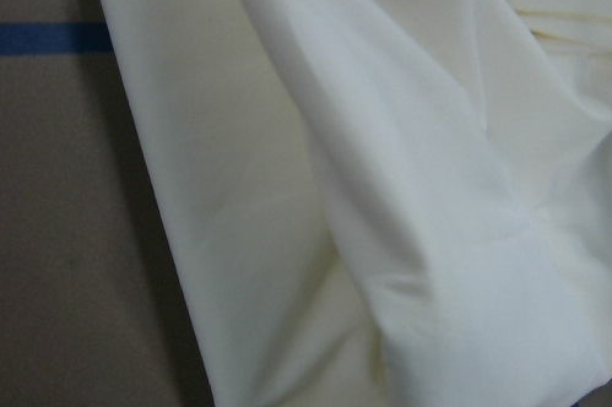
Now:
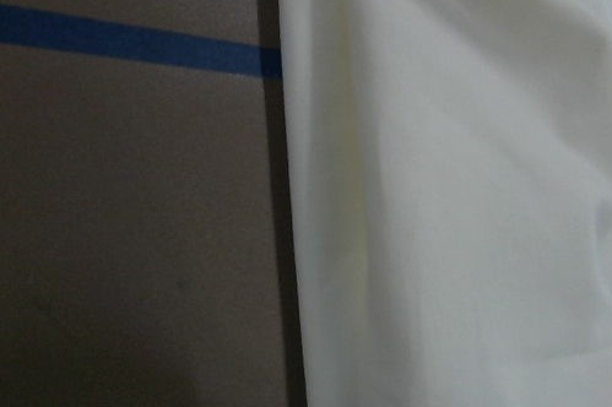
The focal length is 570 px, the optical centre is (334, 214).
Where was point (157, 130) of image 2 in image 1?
out of view
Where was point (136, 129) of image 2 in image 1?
out of view
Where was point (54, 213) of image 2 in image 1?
out of view
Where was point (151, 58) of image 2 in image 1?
out of view
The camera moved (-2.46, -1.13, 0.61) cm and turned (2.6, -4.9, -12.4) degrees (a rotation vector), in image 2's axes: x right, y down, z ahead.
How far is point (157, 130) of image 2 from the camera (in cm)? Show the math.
In image 1: out of view, so can't triangulate
Depth ≈ 15.8 cm
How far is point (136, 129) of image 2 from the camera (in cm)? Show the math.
In image 1: out of view, so can't triangulate
Depth ≈ 15.5 cm
